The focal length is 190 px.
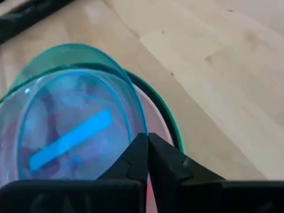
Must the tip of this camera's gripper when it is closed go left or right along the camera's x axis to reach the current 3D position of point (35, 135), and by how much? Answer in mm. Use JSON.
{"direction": "left", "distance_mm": 98}

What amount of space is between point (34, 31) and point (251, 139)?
16.59 inches

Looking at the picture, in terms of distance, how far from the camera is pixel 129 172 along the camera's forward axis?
0.062 metres

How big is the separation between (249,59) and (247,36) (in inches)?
1.53

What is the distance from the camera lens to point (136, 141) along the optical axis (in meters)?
0.093

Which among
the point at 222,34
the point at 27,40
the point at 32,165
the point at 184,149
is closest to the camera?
the point at 32,165

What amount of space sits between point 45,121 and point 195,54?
0.201 meters

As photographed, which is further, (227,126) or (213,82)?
(213,82)

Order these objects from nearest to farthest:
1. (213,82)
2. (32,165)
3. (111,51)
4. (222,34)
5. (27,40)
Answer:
(32,165) < (213,82) < (222,34) < (111,51) < (27,40)

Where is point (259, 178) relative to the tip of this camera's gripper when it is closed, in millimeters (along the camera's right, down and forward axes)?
(102, 46, 67)

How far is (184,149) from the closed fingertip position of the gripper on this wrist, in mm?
105

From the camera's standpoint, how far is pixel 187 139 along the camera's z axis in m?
0.208

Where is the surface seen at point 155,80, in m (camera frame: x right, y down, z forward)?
(0.017, -0.034, 0.253)

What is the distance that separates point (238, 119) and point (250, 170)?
2.01 inches

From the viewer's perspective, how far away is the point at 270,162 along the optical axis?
0.182m

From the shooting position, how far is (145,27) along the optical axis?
1.017 feet

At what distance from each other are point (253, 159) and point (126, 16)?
28.7 cm

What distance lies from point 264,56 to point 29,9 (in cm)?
43.2

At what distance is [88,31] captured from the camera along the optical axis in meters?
0.338

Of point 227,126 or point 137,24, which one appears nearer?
point 227,126

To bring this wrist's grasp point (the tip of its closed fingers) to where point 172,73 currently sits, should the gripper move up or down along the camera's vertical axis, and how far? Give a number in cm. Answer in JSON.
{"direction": "up", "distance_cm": 6.2}

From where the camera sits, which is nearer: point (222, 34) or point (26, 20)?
point (222, 34)

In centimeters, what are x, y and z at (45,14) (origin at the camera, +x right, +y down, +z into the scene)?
(-20.6, -19.6, 39.0)

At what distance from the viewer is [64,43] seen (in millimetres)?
335

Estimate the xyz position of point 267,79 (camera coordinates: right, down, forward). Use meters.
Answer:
(0.139, -0.030, 0.222)

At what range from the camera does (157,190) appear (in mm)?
83

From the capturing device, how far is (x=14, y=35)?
385 mm
